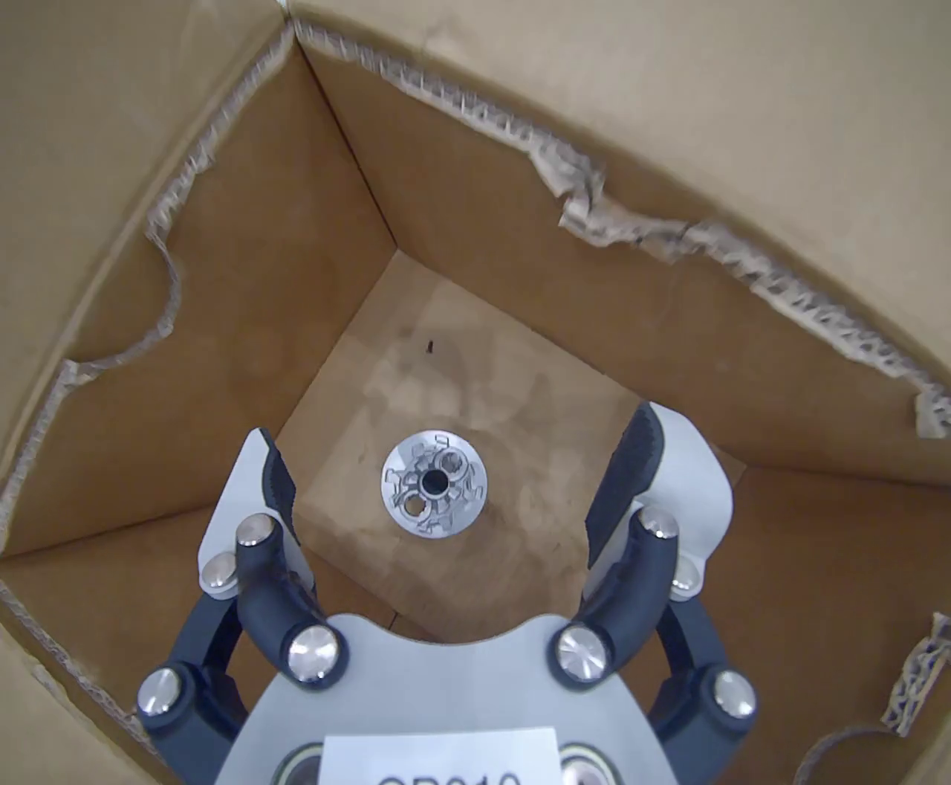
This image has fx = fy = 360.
Question: Determine the physical width of the silver round metal disc at pixel (434, 483).
(A) 18 mm (B) 68 mm (C) 35 mm
Answer: (B)

Question: So how far away from us is the white label in this picture?
(A) 24 mm (B) 47 mm
Answer: (B)

Question: How far is the white label at pixel (523, 756) located from the silver round metal disc at pixel (434, 483)?
(A) 310 mm (B) 112 mm (C) 187 mm (D) 515 mm
Answer: (C)

